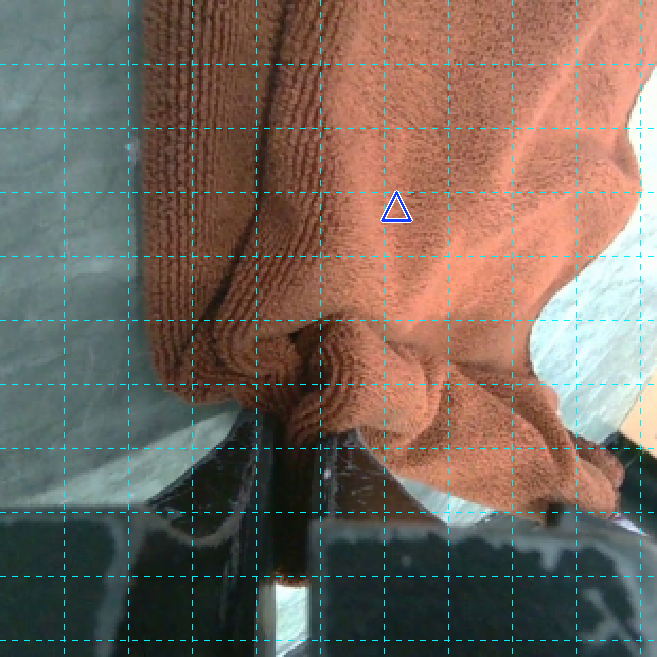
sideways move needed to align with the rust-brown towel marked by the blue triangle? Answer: Right by 2.0 cm
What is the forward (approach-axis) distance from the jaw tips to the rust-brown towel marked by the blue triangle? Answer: 2.5 cm
